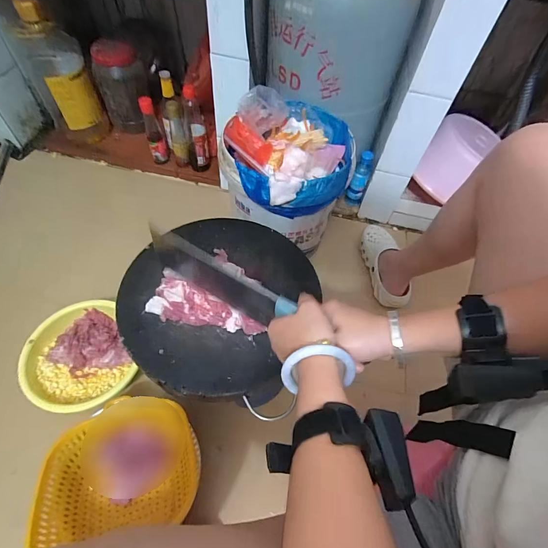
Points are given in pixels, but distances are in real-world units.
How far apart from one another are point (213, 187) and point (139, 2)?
0.702 m

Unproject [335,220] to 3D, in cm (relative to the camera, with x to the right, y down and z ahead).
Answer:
(19.2, -16.4, 100.6)

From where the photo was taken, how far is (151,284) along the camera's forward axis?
0.498 meters

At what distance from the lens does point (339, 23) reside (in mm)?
632

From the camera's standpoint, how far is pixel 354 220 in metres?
1.006

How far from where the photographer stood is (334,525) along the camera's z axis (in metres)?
0.187

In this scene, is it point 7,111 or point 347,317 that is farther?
point 7,111

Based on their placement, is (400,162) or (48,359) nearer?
(48,359)

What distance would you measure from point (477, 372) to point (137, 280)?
460mm

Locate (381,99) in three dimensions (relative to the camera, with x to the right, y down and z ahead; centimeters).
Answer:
(26.2, -42.5, 79.5)

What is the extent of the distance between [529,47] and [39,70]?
4.710 feet

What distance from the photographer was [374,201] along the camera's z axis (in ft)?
3.111

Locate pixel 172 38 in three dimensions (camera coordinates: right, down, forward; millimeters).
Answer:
(-385, -888, 1231)

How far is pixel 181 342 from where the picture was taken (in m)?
0.445

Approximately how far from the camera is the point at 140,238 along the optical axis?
3.344 ft

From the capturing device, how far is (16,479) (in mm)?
801

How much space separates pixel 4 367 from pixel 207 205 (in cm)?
74.0

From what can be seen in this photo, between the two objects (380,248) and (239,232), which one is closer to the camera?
(239,232)

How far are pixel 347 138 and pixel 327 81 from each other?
141 millimetres

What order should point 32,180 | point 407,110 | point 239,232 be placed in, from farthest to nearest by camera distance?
point 32,180 → point 407,110 → point 239,232

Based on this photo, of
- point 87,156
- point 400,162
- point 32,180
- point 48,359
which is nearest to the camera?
point 48,359

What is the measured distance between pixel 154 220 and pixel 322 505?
0.987m

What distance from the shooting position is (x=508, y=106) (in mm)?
1184
